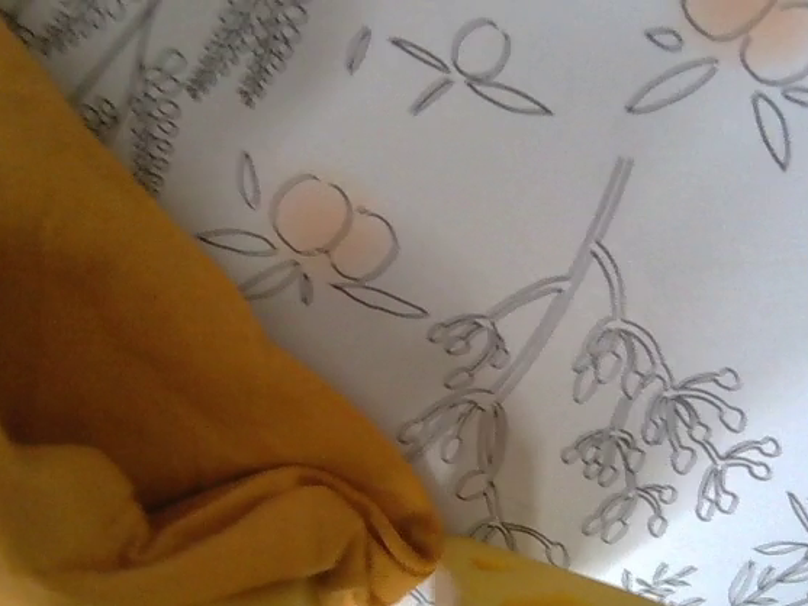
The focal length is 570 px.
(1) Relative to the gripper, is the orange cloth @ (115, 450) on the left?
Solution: Yes
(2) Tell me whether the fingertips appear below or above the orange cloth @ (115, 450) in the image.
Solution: Below
